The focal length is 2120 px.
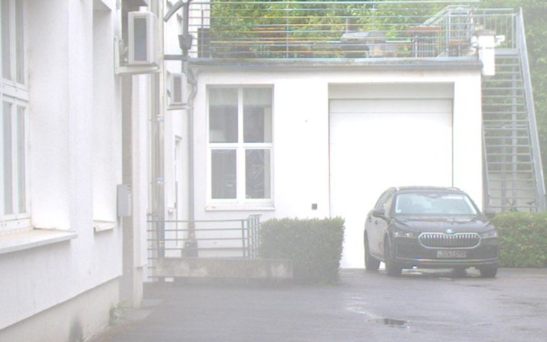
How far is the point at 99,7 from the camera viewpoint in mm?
18427

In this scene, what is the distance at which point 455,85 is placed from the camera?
136ft

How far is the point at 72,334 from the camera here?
1683 centimetres

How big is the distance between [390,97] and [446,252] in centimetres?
818

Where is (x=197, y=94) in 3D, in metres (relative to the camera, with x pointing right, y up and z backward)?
(-1.27, 1.28, -35.34)

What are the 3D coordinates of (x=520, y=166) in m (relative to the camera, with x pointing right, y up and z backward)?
(5.50, 0.09, -46.95)

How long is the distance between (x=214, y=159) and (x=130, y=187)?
784 inches

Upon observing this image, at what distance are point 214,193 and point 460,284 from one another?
430 inches

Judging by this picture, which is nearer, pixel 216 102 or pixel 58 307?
pixel 58 307

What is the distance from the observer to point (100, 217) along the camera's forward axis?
60.3ft

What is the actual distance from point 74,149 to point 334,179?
936 inches

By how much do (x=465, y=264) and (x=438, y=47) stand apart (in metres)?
17.3

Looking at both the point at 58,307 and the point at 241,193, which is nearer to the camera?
the point at 58,307

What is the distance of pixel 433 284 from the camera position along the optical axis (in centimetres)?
3054

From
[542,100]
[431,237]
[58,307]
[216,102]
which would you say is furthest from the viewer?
[542,100]

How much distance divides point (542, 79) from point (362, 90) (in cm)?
766

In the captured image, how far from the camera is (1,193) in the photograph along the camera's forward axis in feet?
49.3

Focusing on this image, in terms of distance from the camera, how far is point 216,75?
134ft

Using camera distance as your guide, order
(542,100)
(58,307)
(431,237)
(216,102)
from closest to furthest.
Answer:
(58,307) < (431,237) < (216,102) < (542,100)

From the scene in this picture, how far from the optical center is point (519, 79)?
48155mm

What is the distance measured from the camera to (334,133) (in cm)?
4093

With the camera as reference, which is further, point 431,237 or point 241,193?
point 241,193

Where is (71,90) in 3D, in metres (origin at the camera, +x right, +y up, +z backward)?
(-1.66, 0.66, -17.40)
